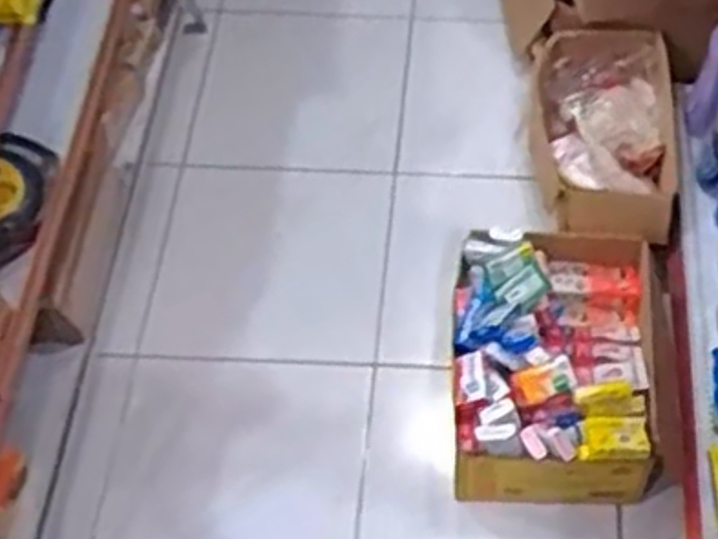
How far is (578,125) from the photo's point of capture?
189.0 cm

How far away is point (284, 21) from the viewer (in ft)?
7.367

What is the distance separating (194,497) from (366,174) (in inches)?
28.05

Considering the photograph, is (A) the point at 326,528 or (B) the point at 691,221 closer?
(A) the point at 326,528

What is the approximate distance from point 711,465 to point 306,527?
58.8 cm

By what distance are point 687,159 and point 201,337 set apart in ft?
3.052

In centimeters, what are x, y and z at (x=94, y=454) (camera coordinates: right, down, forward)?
(-41.5, 29.2, 180.3)

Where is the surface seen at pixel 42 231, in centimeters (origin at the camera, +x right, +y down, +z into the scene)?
(-43.7, -5.5, 158.8)

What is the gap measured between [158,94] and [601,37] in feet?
2.723

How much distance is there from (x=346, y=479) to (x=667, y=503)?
0.488 meters

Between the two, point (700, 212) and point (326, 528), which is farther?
point (700, 212)

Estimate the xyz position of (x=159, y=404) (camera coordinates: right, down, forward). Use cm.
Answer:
(-31.5, 21.6, 180.6)

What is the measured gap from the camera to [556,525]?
1668mm

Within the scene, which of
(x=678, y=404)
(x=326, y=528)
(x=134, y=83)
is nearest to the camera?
(x=326, y=528)

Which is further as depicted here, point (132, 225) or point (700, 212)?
point (132, 225)

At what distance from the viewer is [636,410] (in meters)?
1.504

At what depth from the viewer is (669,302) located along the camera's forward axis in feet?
5.908

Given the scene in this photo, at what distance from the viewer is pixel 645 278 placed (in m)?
1.712

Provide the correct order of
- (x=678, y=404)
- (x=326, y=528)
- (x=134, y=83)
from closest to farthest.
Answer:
(x=326, y=528), (x=678, y=404), (x=134, y=83)

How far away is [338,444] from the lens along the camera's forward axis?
167.8 centimetres

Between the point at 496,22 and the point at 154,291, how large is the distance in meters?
0.867

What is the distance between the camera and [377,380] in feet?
5.997

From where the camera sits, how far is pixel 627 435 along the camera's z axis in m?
1.489
